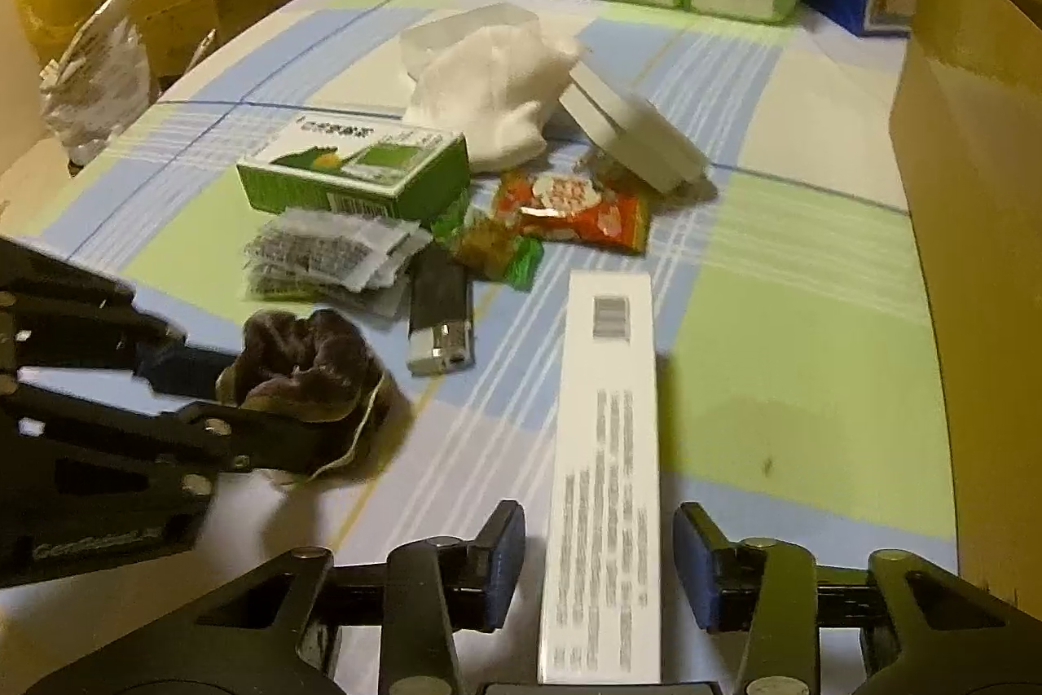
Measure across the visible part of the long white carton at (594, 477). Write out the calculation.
True size: about 2.4 cm
Edge pixels: (552, 477), (660, 479)
Apparent size = sqrt((660 - 552)^2 + (479 - 477)^2) = 108 px
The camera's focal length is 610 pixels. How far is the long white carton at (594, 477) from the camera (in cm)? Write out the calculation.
Depth = focal length * true size / apparent size = 610 * 2.4 / 108 = 13.6 cm
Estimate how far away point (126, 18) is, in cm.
74.8
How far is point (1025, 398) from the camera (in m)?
0.141
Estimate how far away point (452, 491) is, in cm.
18.9
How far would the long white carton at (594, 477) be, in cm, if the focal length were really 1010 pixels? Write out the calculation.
Depth = focal length * true size / apparent size = 1010 * 2.4 / 108 = 22.4 cm
